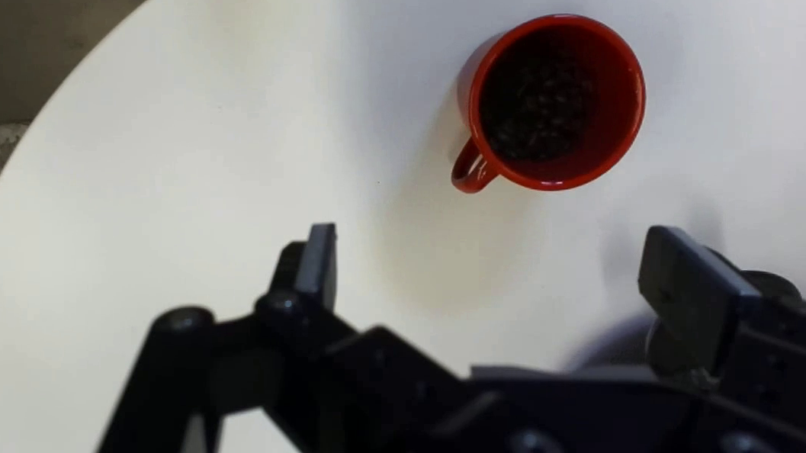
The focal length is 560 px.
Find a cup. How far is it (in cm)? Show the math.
Position in the image: (617, 99)
Edge pixels: (546, 16), (549, 190)
Span in pixels = √((549 - 546)² + (190 - 16)²) = 174 px
Real span ≈ 9.1 cm
Depth = focal length × real span / span in pixels = 560 × 9.1 / 174 = 29.3 cm
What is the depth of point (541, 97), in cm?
34.2
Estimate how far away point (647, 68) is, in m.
0.368
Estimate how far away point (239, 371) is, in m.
0.109
